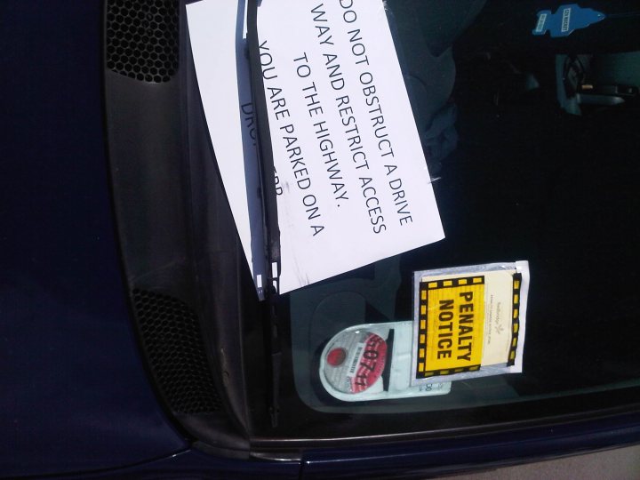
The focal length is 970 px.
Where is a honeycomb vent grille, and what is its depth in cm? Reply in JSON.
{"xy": [176, 352], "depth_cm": 106.0}
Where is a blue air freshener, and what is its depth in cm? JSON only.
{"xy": [566, 20], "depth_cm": 120.4}
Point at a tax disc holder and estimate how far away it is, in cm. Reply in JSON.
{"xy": [372, 364], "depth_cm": 114.0}
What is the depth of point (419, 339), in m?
1.127
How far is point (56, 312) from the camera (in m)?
1.037
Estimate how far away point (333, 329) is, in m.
1.127
